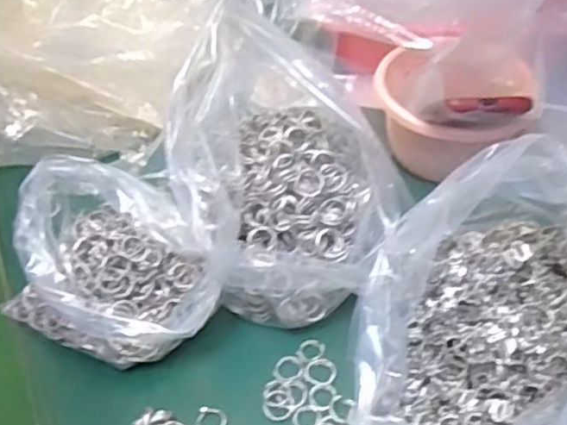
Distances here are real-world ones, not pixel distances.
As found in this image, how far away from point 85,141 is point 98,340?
0.781 ft

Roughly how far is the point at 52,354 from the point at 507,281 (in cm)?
34.3

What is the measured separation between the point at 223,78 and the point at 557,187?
24.9cm

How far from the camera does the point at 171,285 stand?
49.3cm

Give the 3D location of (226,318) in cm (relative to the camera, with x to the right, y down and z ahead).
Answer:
(-4.6, 8.8, 51.7)

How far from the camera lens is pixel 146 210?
0.492 m

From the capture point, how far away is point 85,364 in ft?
1.605

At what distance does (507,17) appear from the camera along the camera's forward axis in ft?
2.074

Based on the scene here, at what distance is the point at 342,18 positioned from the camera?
25.08 inches

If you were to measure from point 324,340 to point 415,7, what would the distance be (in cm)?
34.6

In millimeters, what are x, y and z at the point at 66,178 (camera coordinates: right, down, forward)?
(-161, -23, 488)

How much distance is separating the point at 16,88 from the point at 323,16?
31.5cm

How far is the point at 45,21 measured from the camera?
0.787 m

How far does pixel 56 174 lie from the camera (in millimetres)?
482

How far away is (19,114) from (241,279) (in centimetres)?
29.8

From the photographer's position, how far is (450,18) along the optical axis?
2.083 ft

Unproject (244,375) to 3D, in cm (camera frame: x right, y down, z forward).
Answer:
(-2.9, 12.7, 48.2)

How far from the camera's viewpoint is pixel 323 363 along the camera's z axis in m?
0.482
